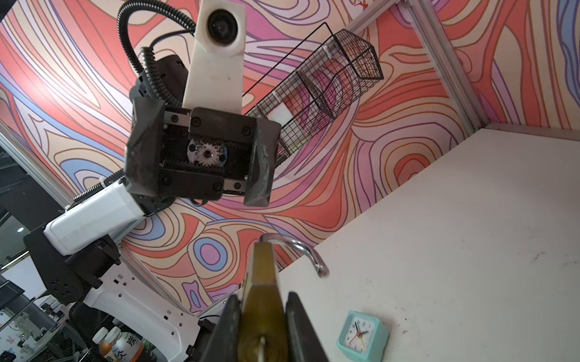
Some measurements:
(1) Say the depth of the surface at column 376, row 335.
Solution: 387mm.
(2) Of the surface at column 214, row 18 and the surface at column 204, row 147, which has the smaller depth?
Solution: the surface at column 214, row 18
(3) In this image, is the surface at column 256, row 35 over 1000mm away from the camera? Write 1 for yes and 0 for no.
Solution: 0
(4) How much further from the camera does the surface at column 459, row 16 appear to be than the surface at column 537, row 52?
Solution: Depth difference is 73mm.
